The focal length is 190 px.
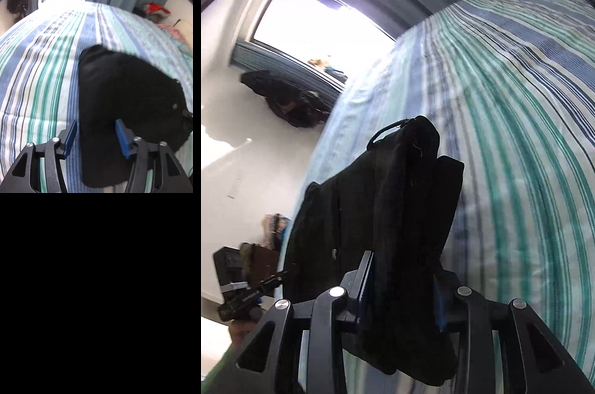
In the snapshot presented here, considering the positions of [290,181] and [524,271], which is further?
[290,181]

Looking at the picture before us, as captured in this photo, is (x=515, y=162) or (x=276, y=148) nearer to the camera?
(x=515, y=162)

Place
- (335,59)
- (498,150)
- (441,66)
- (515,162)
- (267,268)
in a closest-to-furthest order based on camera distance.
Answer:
(515,162) → (498,150) → (441,66) → (267,268) → (335,59)

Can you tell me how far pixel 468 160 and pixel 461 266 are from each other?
4.45 inches

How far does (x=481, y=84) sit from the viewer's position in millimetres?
234

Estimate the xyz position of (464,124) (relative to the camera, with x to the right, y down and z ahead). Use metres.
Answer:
(0.086, -0.096, 0.222)

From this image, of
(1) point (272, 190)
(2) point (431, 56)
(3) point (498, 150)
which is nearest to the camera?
(3) point (498, 150)

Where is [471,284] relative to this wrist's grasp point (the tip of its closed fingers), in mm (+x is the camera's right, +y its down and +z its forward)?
(60, 28, 7)

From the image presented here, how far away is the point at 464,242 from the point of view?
0.157 m

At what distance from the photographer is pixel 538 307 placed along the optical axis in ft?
0.283

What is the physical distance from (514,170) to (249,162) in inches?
91.36

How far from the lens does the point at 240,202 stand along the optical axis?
1423 mm

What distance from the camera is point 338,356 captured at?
41 millimetres

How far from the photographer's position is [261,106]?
176.3 cm

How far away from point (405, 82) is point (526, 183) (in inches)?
17.22

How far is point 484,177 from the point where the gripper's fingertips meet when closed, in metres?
0.115

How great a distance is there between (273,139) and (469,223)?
245.7cm

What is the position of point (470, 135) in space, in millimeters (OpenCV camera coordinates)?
(87, -75, 207)

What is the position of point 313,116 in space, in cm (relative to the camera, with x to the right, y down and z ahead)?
(-108.1, -104.3, 205.2)

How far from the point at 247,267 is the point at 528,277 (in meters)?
1.749

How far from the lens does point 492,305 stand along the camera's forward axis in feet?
0.218

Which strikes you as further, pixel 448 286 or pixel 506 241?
pixel 506 241

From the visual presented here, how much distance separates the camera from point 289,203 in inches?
72.65

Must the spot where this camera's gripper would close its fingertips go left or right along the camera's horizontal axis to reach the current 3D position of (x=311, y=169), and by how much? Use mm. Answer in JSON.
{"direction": "left", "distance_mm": 388}

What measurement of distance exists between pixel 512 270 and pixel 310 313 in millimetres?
137

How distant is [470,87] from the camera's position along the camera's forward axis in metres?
0.247

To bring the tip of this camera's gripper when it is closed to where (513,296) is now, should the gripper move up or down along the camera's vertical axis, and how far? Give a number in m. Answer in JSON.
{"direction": "down", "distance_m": 0.028}
